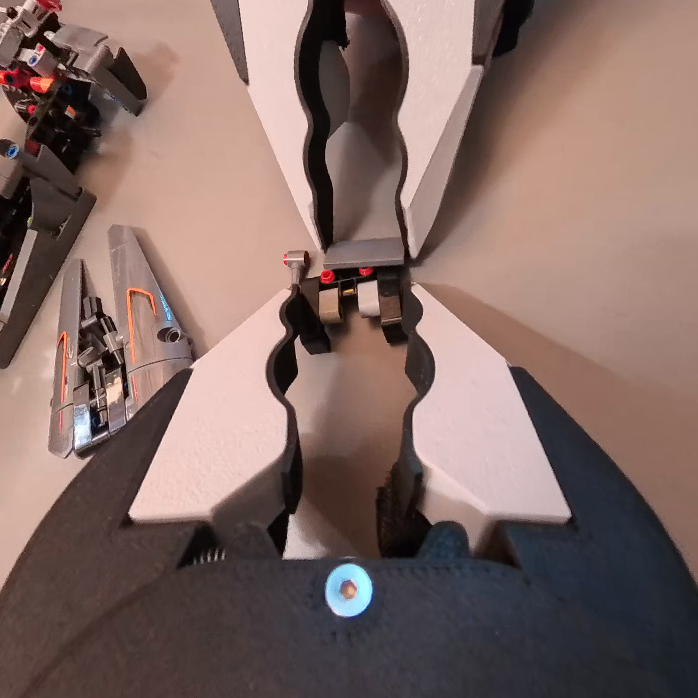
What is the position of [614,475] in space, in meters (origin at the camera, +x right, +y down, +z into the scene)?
(0.047, 0.022, 0.068)

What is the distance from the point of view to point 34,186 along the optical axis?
178 millimetres

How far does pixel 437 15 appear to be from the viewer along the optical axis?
0.097 metres

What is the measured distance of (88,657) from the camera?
0.151 ft

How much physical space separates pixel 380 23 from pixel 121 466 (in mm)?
222

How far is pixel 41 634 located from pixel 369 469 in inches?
4.09

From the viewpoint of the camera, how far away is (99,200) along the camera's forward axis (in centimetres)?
20.4

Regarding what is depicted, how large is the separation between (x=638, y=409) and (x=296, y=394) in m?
0.121

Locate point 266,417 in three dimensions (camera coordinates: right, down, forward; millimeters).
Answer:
(-17, 14, 81)

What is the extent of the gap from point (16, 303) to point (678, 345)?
283 millimetres

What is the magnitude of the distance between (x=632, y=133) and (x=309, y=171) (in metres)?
0.126

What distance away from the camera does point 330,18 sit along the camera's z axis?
0.394 feet

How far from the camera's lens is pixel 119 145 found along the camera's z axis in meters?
0.208

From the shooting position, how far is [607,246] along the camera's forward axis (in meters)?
0.137

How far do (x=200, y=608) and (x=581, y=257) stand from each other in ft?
0.501

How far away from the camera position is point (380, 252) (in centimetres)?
14.7

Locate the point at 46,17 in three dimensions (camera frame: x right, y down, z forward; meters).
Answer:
(-0.165, -0.181, 0.197)

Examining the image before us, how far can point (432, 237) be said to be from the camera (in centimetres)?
15.4
